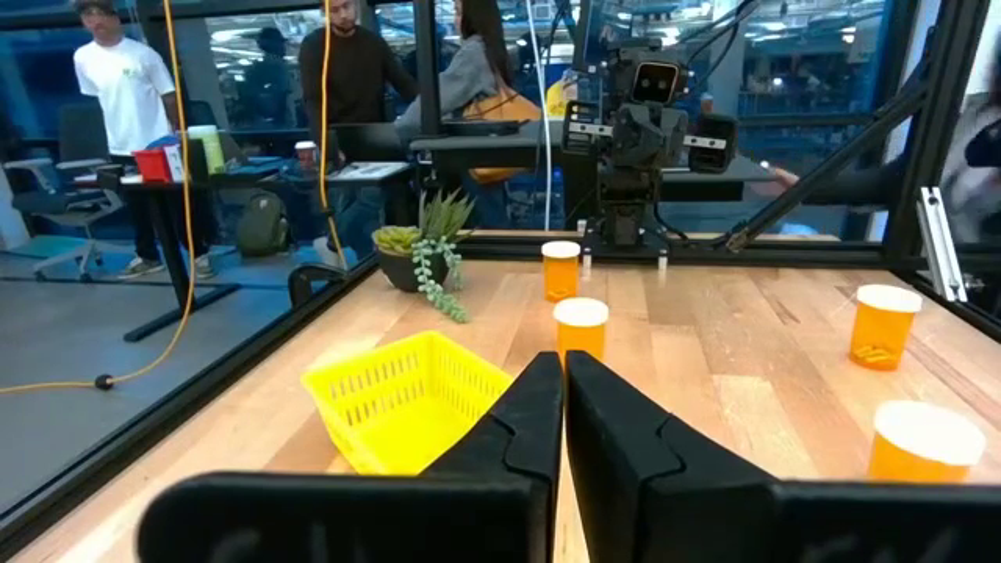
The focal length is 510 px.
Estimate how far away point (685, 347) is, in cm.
49.8
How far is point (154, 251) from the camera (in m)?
3.15
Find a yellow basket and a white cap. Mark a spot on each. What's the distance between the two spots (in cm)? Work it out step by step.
Yellow basket: at (401, 398), depth: about 40.7 cm
White cap: at (582, 311), depth: about 43.3 cm
Offset across the image: about 16.4 cm
Depth offset = 43.3 - 40.7 = 2.6 cm
Distance = sqrt(offset across the image^2 + depth offset^2) = sqrt(16.4^2 + 2.6^2) = 16.6 cm
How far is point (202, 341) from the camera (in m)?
2.51
